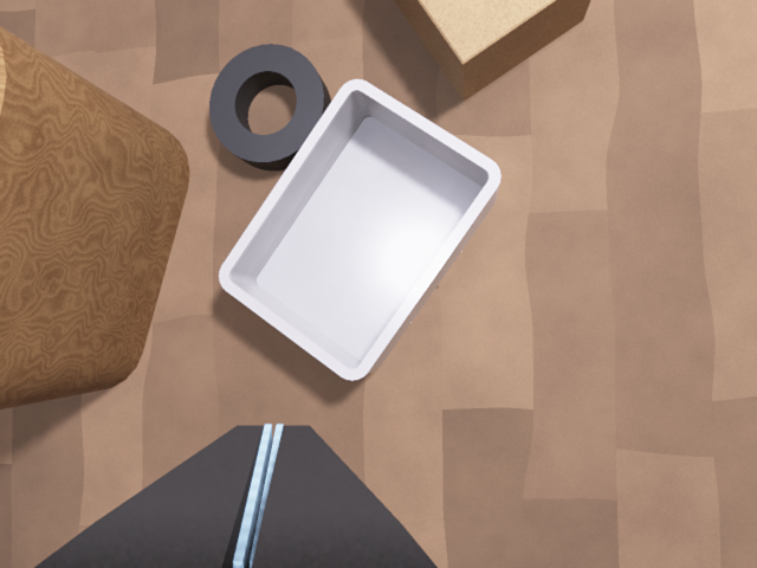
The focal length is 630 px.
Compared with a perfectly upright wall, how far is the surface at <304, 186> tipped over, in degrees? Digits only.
0
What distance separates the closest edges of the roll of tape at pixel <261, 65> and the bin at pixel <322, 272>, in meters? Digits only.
0.008
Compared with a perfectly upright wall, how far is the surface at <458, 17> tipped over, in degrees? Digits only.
90
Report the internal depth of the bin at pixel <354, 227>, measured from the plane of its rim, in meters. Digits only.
0.038
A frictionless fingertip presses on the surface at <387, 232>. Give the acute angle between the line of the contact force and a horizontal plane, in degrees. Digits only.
90
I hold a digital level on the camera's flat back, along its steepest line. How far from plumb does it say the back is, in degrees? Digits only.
81
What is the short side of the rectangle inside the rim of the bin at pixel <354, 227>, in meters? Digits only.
0.072
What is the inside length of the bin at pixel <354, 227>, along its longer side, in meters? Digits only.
0.102
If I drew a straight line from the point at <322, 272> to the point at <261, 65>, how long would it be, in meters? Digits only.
0.107
